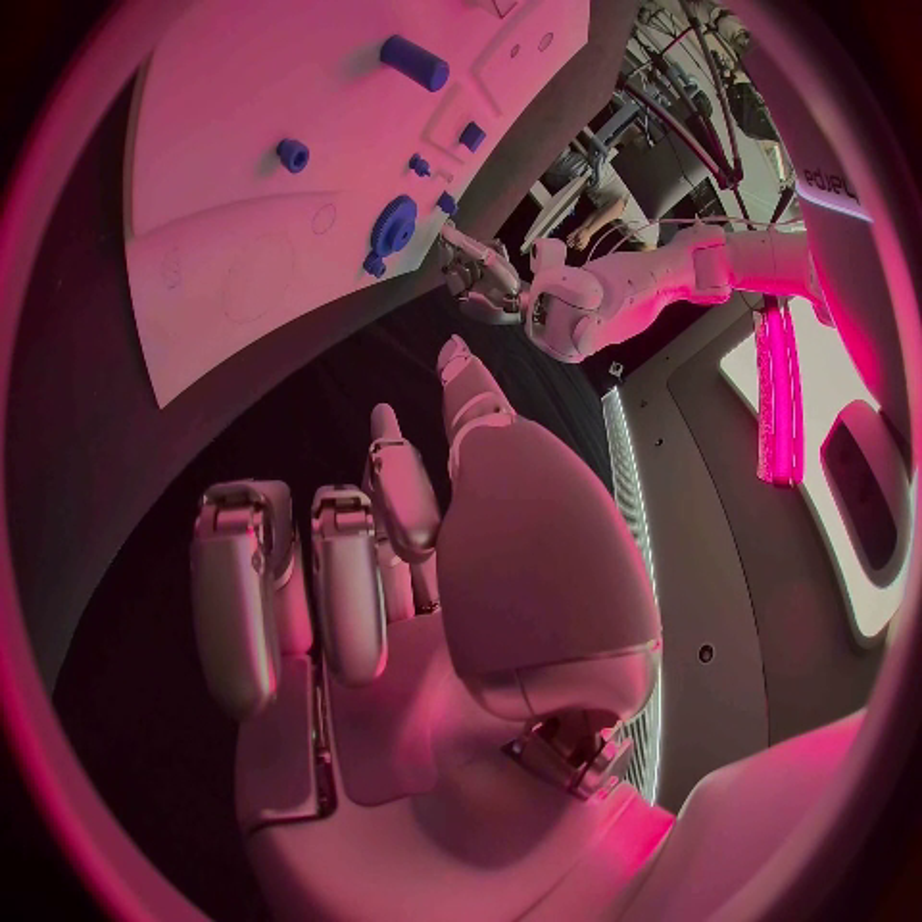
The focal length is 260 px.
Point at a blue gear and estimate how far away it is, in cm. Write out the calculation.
Pixel: (394, 225)
Edge pixels: (378, 252), (412, 200)
Size in the image = sqrt((412 - 378)^2 + (252 - 200)^2) = 62 px
Actual size: about 5.7 cm
Depth = focal length * actual size / size in the image = 260 * 5.7 / 62 = 23.9 cm
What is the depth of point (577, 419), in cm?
199.5
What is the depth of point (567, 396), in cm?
202.7
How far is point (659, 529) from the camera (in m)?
1.321
